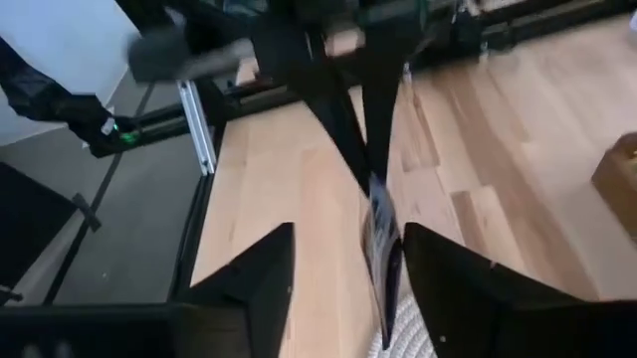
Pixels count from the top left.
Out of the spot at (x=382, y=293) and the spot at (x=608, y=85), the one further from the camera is the spot at (x=608, y=85).
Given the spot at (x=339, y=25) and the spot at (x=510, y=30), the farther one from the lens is the spot at (x=510, y=30).
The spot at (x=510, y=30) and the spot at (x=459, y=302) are 20.1 in apart.
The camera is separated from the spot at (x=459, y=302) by 2.8 in.
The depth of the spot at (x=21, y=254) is 67.8 in.
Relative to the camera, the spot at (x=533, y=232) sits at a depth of 11.9 in.
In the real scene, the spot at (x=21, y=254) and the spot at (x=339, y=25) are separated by 91.2 in, point to point.
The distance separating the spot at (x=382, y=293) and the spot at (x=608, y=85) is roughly 16.4 in.
